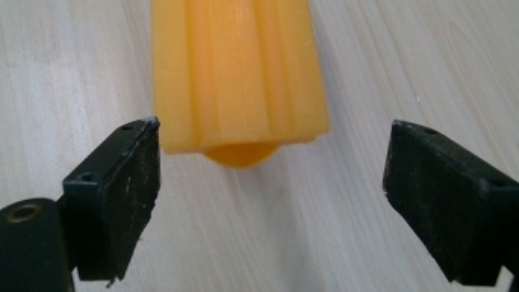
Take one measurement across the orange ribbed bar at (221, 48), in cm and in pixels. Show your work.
Physical span ≈ 7.0 cm
Edge pixels: (154, 51), (316, 45)
Span in the image = √((316 - 154)² + (51 - 45)²) = 162 px
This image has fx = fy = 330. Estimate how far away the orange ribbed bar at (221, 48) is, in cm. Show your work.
Depth = focal length × physical span / span in the image = 330 × 7.0 / 162 = 14.3 cm
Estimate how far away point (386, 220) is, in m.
0.211
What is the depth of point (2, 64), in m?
0.220
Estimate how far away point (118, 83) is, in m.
0.222
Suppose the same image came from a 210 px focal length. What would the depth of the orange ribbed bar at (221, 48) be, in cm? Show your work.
Depth = focal length × physical span / span in the image = 210 × 7.0 / 162 = 9.1 cm
